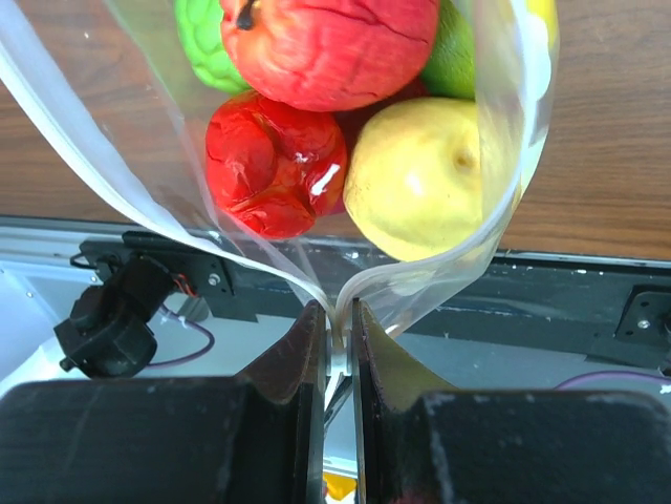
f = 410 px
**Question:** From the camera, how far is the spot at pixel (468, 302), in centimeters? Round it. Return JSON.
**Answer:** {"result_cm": 42}

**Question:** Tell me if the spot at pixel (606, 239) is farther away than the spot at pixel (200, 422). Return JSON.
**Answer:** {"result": true}

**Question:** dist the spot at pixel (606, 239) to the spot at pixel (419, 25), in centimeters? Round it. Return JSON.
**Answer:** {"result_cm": 28}

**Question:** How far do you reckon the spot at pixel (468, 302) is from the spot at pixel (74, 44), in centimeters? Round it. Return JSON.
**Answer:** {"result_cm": 42}

